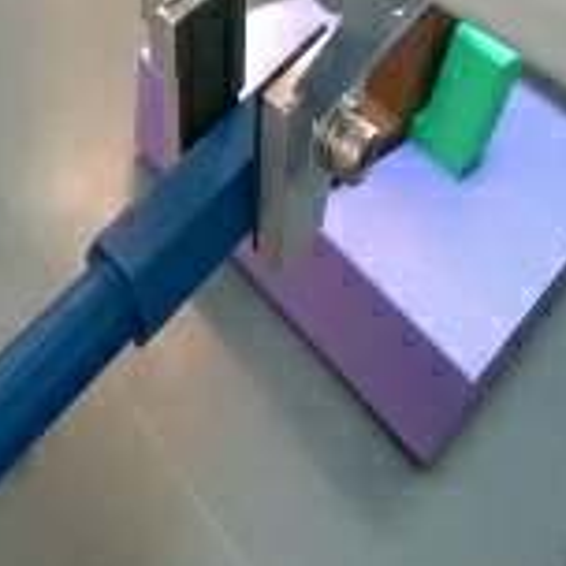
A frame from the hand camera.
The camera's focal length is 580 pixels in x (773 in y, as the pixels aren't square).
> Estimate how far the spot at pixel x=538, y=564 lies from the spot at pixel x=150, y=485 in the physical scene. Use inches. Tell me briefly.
Straight line: 7.1 in.
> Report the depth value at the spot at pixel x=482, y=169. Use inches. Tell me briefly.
Estimated at 14.1 in.
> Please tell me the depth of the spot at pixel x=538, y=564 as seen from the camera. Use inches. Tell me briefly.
The spot at pixel x=538, y=564 sits about 11.0 in away.
